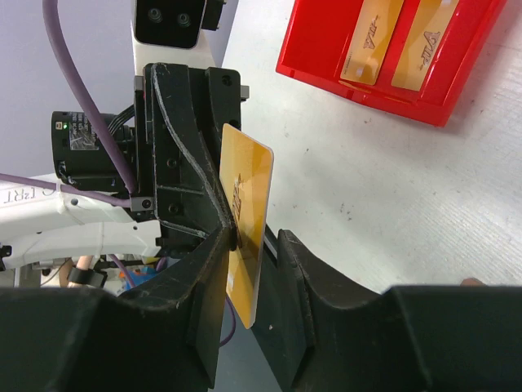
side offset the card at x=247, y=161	0.002 m left.
